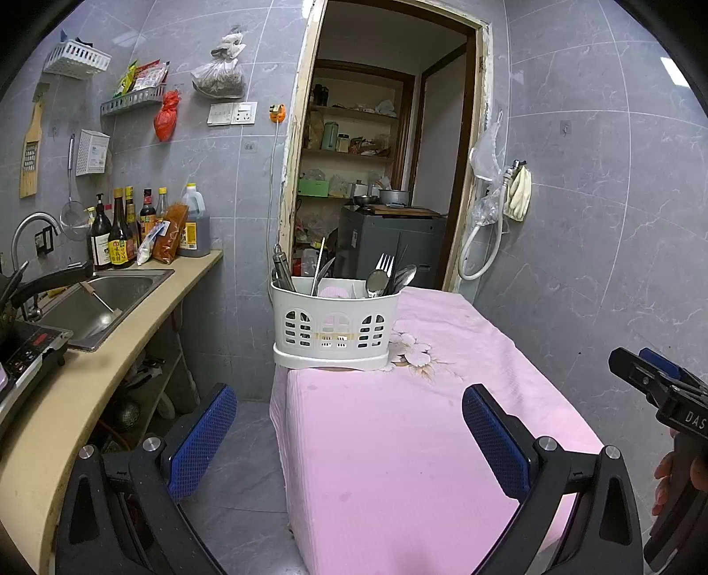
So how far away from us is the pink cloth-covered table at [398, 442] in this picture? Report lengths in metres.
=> 0.300 metres.
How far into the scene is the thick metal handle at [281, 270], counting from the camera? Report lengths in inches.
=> I'd estimate 14.2 inches.
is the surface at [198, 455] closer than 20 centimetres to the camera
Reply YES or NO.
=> YES
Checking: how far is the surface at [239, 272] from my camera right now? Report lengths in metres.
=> 0.942 metres.
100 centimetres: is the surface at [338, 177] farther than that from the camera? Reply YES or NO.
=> YES
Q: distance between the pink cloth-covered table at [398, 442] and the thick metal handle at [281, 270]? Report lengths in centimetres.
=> Best guess: 27.1 centimetres.
